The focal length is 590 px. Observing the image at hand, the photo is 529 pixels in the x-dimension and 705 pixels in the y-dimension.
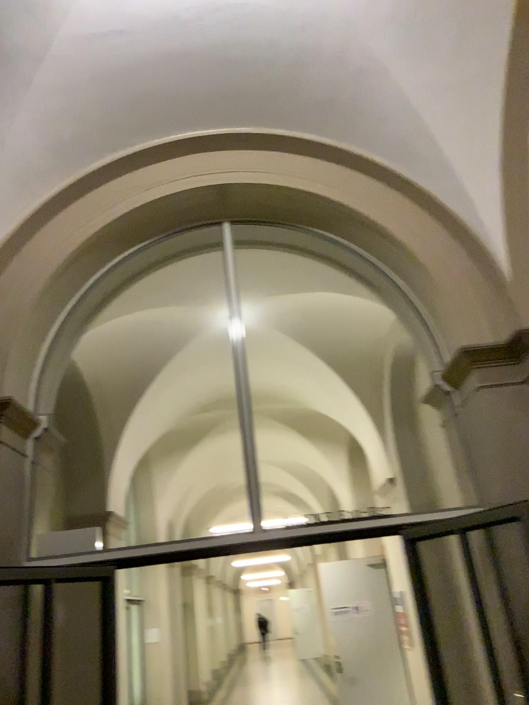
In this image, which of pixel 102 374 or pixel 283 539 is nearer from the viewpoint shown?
pixel 283 539

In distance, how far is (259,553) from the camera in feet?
11.0

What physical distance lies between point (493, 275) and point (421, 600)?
1.87 m

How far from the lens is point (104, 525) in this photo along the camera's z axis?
3.47m

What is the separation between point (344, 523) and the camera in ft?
10.7

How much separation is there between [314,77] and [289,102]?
24 centimetres

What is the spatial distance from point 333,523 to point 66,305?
2134mm

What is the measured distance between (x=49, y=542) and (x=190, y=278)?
2.20m

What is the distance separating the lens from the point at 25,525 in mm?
3203

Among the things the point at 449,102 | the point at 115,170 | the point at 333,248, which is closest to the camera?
the point at 449,102

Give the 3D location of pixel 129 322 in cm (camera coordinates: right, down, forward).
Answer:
(-103, -18, 453)

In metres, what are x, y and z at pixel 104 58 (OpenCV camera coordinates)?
(-0.86, -1.55, 3.17)

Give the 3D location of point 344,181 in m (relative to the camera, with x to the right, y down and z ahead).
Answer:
(0.53, -1.07, 3.85)

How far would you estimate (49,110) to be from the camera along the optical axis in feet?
10.6

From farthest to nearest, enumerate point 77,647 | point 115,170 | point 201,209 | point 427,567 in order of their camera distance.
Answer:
1. point 201,209
2. point 115,170
3. point 427,567
4. point 77,647

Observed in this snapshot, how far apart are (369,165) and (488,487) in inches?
83.5

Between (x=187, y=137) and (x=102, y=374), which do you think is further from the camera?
(x=102, y=374)

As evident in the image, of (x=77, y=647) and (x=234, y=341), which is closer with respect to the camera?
(x=77, y=647)

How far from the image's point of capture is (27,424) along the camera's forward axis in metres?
3.36

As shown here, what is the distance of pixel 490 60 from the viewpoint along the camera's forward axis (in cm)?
313

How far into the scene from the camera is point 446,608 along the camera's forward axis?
10.1ft

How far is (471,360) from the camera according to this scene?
3443 mm

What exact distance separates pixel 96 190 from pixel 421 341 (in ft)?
8.39
